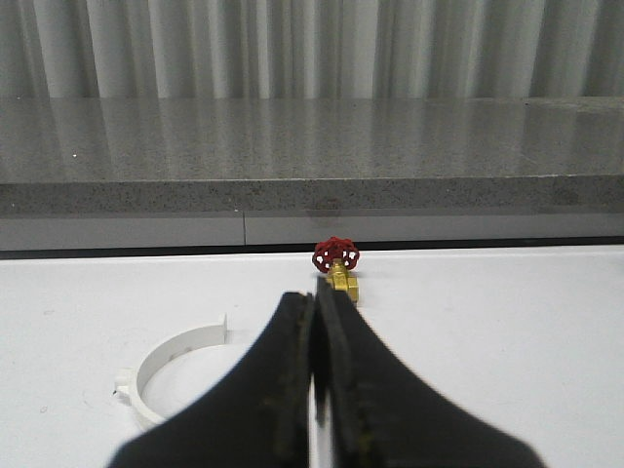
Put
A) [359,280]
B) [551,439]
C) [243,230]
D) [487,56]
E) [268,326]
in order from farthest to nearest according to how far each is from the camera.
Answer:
[487,56] > [243,230] > [359,280] > [551,439] > [268,326]

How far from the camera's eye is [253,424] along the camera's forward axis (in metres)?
0.06

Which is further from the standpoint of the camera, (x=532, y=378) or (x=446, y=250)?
(x=446, y=250)

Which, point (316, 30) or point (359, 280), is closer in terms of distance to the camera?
point (359, 280)

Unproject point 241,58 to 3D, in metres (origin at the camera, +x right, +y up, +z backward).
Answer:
(-0.157, 0.339, -1.053)

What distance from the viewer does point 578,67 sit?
109.7 centimetres

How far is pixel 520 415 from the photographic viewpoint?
34.3 centimetres

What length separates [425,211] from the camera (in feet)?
1.89

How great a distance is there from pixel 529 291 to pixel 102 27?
37.79 inches

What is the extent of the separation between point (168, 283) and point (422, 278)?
28.0 cm

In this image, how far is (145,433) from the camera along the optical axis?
0.06m

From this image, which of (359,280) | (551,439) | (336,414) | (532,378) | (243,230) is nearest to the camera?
(336,414)

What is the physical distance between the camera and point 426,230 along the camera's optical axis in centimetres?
60.0

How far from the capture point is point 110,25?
3.331 feet

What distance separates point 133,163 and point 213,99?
50.0 centimetres

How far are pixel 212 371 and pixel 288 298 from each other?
308 millimetres

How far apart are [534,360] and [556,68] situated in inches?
36.83

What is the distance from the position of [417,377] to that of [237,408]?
30 millimetres

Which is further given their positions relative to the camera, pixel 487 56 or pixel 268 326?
pixel 487 56

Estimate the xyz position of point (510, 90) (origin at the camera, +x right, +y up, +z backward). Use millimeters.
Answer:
(458, 283, -1116)

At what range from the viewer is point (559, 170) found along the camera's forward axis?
574 millimetres

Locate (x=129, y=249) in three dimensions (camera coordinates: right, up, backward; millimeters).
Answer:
(-226, -45, -592)

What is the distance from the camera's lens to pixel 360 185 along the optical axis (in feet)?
1.83
